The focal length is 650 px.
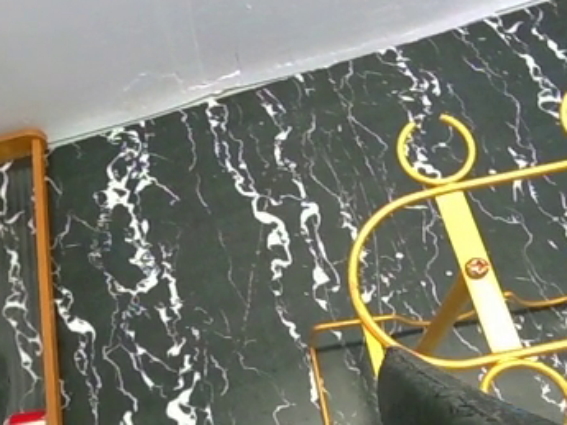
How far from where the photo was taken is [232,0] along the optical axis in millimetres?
691

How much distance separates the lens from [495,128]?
2.367ft

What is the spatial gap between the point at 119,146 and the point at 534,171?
1.732 feet

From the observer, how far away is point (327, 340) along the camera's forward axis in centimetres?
60.7

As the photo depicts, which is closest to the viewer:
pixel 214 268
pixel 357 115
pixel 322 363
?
pixel 322 363

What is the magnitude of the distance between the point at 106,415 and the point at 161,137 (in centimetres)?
32.1

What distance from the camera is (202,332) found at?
2.016ft

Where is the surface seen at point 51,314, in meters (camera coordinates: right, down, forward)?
(-0.229, 0.100, 0.610)

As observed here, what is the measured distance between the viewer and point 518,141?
0.71 m

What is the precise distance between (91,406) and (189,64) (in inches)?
15.38

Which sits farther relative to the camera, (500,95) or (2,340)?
(500,95)

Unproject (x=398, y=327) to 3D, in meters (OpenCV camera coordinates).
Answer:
(0.106, 0.108, 0.611)

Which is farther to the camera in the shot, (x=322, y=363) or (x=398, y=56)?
(x=398, y=56)

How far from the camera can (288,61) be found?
77.2cm

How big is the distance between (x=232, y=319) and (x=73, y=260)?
0.18 metres

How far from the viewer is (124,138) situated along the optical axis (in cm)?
73.9

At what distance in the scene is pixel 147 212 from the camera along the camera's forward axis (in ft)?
2.25

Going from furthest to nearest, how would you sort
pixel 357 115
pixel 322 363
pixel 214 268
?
pixel 357 115, pixel 214 268, pixel 322 363

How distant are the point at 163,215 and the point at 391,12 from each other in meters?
0.35

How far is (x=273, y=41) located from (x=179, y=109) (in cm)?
13.0

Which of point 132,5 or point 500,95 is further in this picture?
point 500,95

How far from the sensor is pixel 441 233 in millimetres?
660

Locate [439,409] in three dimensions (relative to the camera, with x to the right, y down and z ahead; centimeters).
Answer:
(2.6, 3.4, 11.1)
